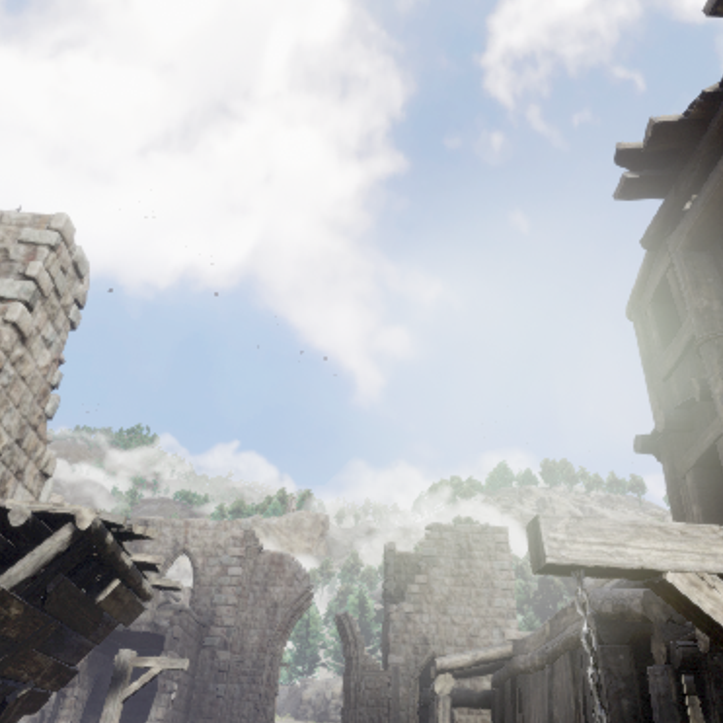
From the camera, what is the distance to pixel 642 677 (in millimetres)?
11182

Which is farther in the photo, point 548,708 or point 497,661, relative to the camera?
point 497,661

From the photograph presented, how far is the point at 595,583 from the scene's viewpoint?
25067 millimetres

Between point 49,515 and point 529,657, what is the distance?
13.0 metres

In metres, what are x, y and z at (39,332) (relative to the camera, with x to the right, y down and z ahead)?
(-5.68, -0.64, 11.25)

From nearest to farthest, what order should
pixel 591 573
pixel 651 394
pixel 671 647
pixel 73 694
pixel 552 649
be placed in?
pixel 591 573 → pixel 671 647 → pixel 651 394 → pixel 552 649 → pixel 73 694

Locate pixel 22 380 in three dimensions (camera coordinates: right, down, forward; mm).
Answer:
(-5738, 203, 10924)

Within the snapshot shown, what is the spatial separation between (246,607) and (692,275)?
27946 millimetres

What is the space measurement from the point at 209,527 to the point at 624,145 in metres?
29.1

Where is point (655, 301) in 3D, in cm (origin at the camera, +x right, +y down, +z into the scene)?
(498, -111, 1040)

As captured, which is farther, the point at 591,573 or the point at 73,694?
the point at 73,694

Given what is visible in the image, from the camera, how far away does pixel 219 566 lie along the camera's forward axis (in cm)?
3221

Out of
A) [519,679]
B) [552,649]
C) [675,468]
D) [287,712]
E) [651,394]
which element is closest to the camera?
[675,468]

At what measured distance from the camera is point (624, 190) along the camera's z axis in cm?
875

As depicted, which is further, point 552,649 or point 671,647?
point 552,649

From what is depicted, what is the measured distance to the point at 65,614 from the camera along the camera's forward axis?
1096cm

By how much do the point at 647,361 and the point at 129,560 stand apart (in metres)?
9.54

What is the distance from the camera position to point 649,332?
35.1 feet

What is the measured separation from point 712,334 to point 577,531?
6.81 meters

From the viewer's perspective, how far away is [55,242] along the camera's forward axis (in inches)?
437

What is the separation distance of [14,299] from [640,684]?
12.1 metres

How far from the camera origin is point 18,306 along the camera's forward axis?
10334mm

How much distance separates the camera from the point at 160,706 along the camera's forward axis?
25275 mm
